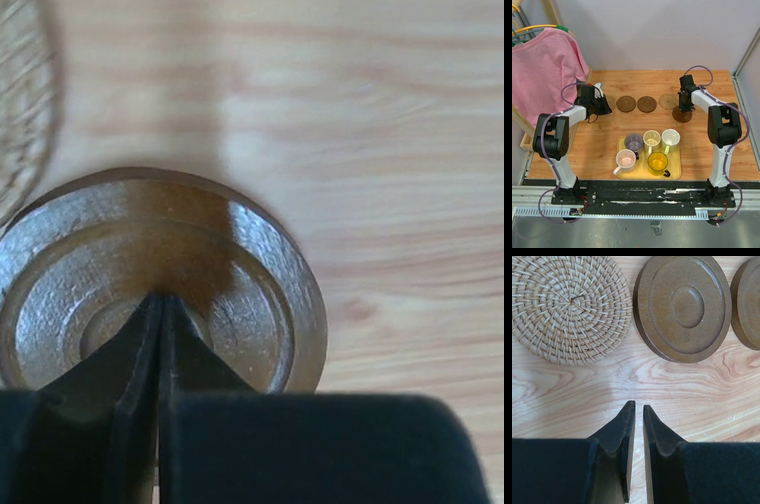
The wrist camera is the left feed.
**Sighting down the gripper, is the dark brown coaster at <208, 241> within 0.04 metres of that line? Answer in JSON.**
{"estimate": true}

**How far must the end effector move forward until its tips are level with the dark brown coaster at <208, 241>? Use metres. Roughly is fine. Answer in JSON.**
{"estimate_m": 0.01}

